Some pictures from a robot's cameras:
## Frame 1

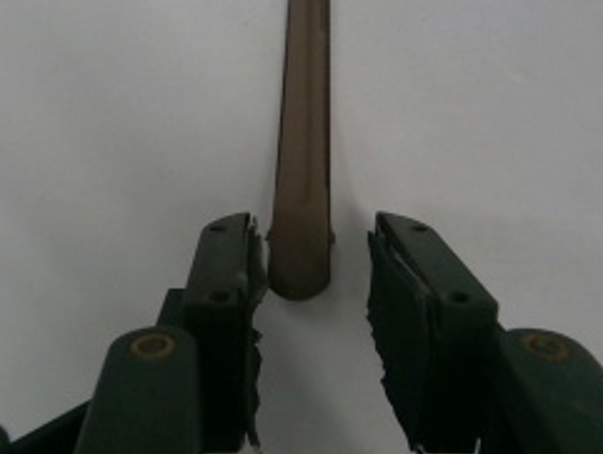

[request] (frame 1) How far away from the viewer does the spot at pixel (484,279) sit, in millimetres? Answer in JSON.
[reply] {"estimate_mm": 120}
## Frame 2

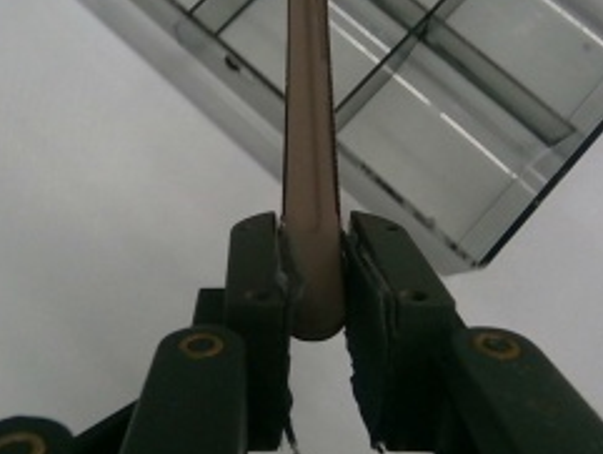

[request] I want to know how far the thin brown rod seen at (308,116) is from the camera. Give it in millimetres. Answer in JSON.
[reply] {"estimate_mm": 97}
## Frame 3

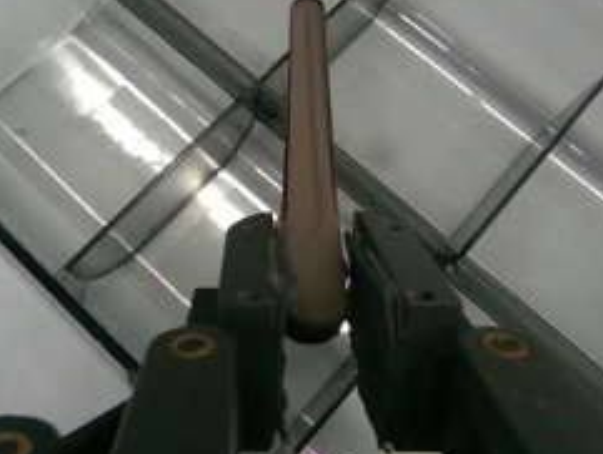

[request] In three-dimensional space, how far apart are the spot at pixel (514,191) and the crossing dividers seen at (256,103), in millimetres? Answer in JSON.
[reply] {"estimate_mm": 68}
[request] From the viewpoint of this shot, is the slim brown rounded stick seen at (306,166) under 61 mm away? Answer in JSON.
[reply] {"estimate": false}
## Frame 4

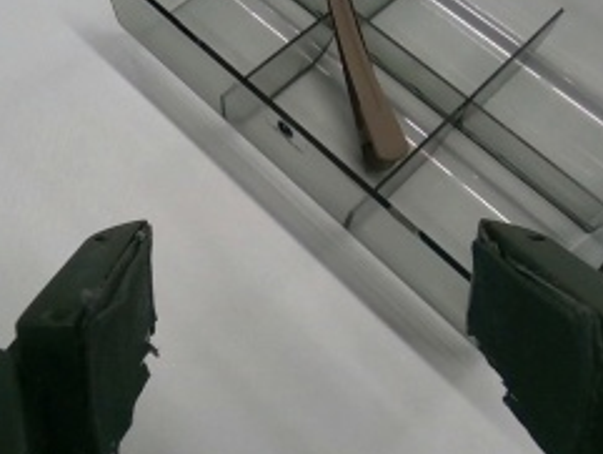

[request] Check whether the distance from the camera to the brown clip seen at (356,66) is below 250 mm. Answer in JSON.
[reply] {"estimate": true}
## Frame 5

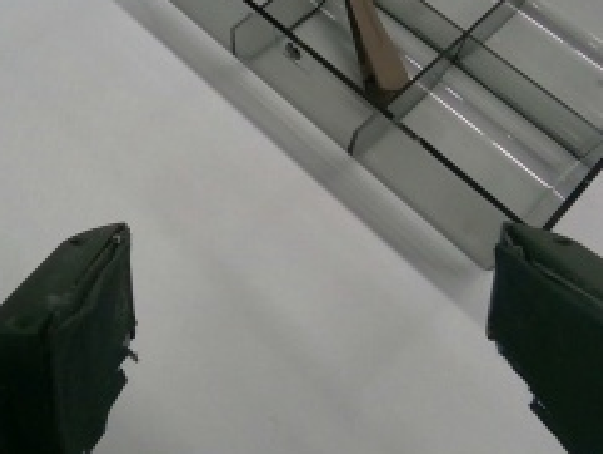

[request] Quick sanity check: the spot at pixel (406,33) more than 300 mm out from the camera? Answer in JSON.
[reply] {"estimate": false}
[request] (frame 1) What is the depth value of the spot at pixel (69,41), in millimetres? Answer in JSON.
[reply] {"estimate_mm": 121}
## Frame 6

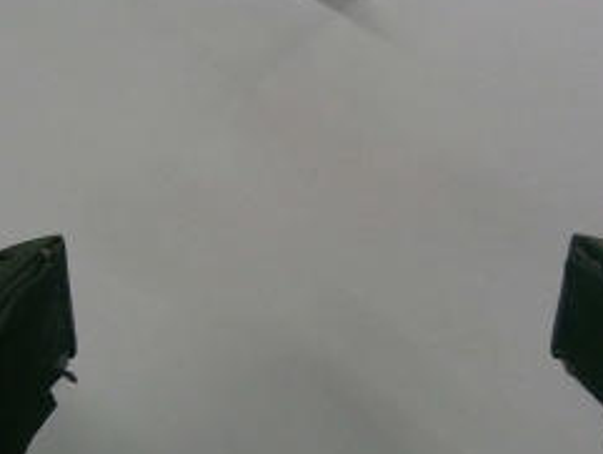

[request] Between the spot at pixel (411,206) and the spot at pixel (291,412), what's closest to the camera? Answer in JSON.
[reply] {"estimate": "spot at pixel (291,412)"}
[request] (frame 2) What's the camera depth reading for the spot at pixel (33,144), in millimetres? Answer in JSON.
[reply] {"estimate_mm": 194}
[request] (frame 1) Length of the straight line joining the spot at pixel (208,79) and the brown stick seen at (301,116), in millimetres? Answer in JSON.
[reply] {"estimate_mm": 23}
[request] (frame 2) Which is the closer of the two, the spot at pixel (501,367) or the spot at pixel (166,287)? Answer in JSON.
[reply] {"estimate": "spot at pixel (501,367)"}
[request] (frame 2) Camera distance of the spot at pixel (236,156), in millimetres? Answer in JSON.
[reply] {"estimate_mm": 196}
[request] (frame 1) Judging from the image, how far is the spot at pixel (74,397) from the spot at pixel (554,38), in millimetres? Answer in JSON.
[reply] {"estimate_mm": 135}
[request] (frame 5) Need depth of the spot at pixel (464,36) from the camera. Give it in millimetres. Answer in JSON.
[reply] {"estimate_mm": 201}
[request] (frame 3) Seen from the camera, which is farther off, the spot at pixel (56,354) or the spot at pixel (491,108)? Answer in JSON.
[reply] {"estimate": "spot at pixel (491,108)"}
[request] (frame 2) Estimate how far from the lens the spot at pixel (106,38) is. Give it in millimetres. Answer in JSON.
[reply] {"estimate_mm": 203}
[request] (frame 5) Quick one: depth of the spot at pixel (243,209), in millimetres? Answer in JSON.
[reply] {"estimate_mm": 193}
